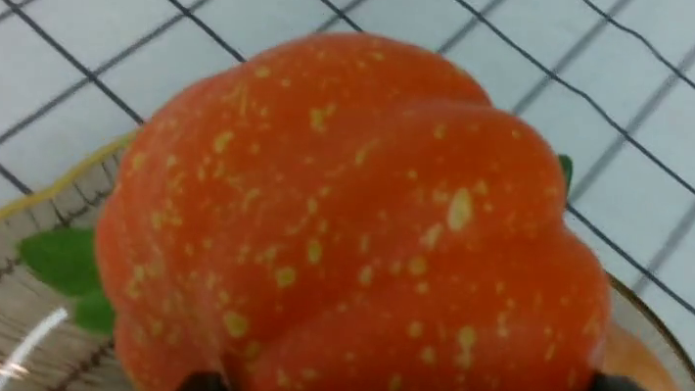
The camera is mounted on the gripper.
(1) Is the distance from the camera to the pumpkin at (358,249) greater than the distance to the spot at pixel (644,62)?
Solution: no
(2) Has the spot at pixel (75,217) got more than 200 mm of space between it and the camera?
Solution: yes
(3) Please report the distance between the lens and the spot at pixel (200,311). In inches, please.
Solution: The camera is 4.1 in from the spot at pixel (200,311).
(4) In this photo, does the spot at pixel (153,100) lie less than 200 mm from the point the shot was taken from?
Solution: no
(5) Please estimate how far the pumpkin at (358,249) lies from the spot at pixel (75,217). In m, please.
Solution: I get 0.190 m.
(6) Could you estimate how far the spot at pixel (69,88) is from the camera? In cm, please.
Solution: 33.0 cm, roughly.
